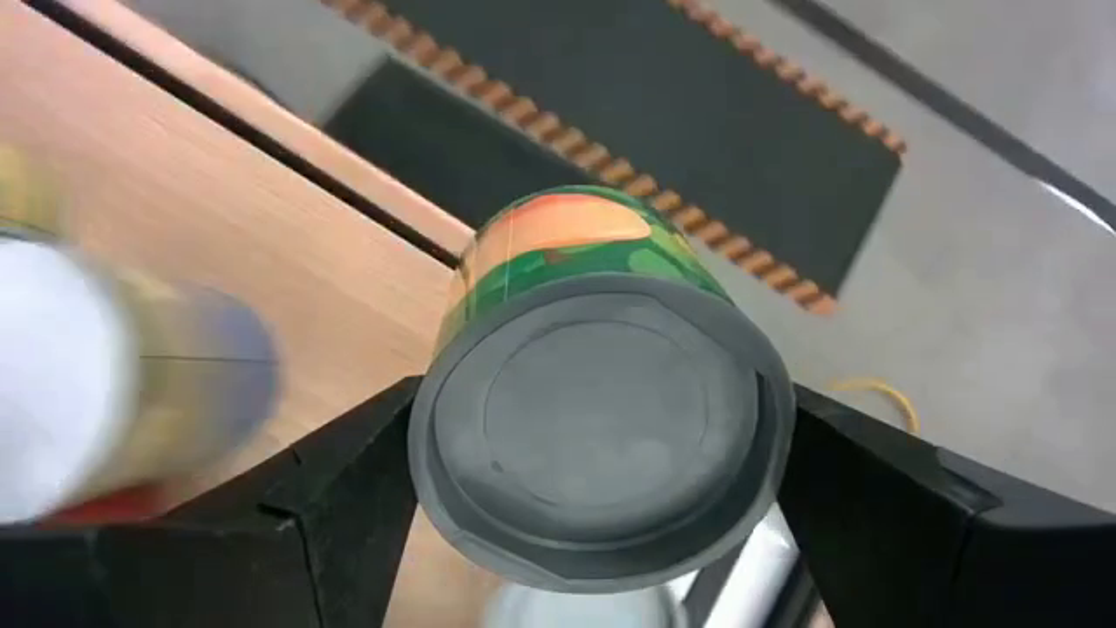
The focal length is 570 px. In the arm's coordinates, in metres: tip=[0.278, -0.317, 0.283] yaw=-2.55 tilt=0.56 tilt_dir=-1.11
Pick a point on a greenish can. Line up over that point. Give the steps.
Greenish can: pixel (602, 410)
Spot straight below the gripper: (611, 413)
Error right in the image ~ -0.004 m
Error up in the image ~ 0.000 m
Image right, in the arm's axes = (cos(yaw), sin(yaw)) = (cos(-2.55), sin(-2.55)) = (-0.830, -0.558)
Image up, in the arm's axes = (-sin(yaw), cos(yaw)) = (0.558, -0.830)
Move = error right * image right + error up * image up = -0.004 * (-0.830, -0.558) + 0.000 * (0.558, -0.830) = (0.003, 0.002) m
Target = tip + move = (0.278, -0.317) + (0.003, 0.002) = (0.281, -0.315) m
Distance to move = sqrt(0.003**2 + 0.002**2) = 0.004 m
Already lined up (within 0.02 m)? 0.004 < 0.02, so yes
